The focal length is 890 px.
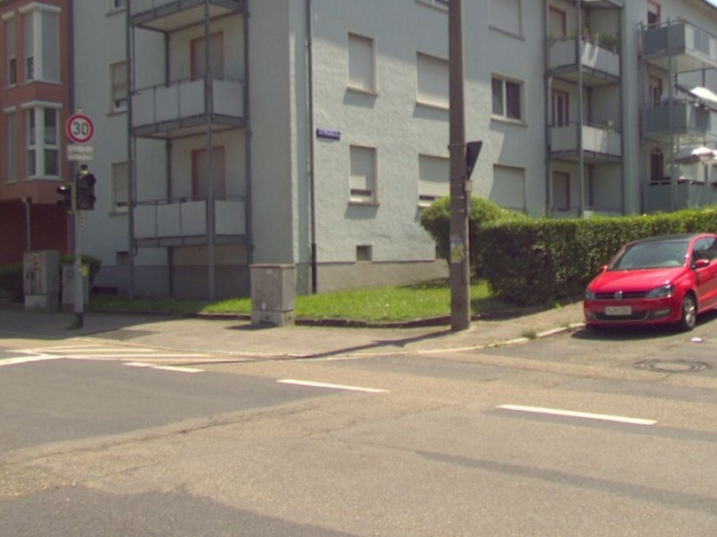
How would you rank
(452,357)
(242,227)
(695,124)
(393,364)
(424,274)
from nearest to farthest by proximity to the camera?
(393,364) → (452,357) → (242,227) → (424,274) → (695,124)

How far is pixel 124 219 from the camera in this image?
2447 cm

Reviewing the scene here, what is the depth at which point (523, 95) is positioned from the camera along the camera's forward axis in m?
28.7

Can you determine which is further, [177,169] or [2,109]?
[2,109]

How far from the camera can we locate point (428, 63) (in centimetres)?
2474

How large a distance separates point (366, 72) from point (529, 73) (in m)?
8.43

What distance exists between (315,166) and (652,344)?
9.99 m

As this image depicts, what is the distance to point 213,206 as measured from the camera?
2027cm

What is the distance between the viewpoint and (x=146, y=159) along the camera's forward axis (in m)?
23.8

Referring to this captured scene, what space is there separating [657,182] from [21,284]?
2156 centimetres

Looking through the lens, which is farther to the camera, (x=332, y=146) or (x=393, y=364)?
(x=332, y=146)

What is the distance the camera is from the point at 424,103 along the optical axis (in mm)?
24513

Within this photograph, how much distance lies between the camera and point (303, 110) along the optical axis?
67.7 ft

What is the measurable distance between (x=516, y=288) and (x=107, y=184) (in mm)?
13362

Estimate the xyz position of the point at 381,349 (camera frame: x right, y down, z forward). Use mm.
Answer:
(376, 1254, 14310)

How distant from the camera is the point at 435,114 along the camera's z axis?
2476cm

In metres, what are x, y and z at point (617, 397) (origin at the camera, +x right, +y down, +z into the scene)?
(2.79, 1.35, 9.66)

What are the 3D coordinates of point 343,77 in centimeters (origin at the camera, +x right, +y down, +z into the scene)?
(-38, -457, 2171)

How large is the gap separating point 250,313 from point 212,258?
4438 mm

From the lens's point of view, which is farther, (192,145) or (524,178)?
(524,178)

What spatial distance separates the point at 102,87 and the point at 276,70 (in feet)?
23.4

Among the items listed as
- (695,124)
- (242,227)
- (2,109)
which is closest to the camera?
(242,227)

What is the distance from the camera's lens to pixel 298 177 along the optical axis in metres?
20.5
